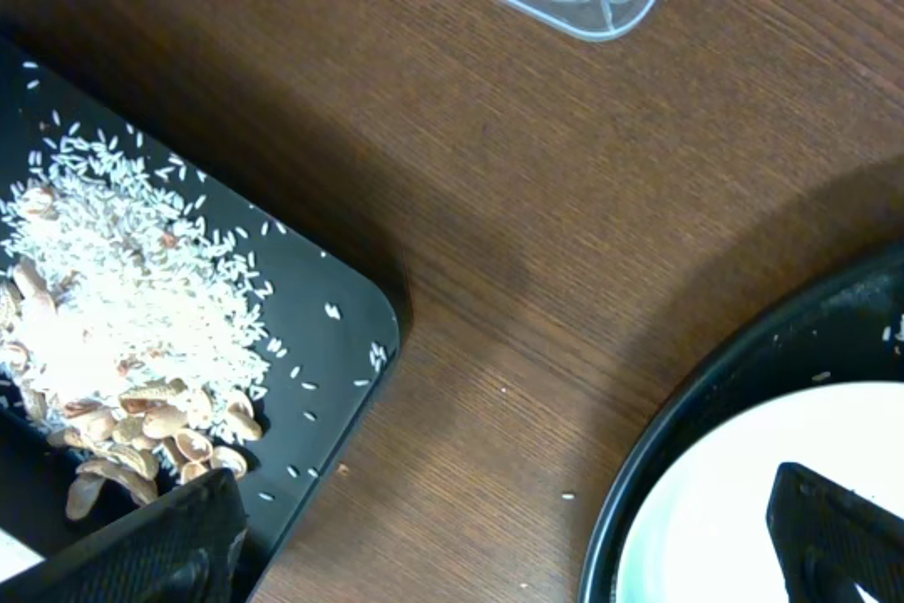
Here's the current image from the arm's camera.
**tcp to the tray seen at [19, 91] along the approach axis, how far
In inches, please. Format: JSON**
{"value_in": 7.5}

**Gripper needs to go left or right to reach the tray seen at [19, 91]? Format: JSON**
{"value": "left"}

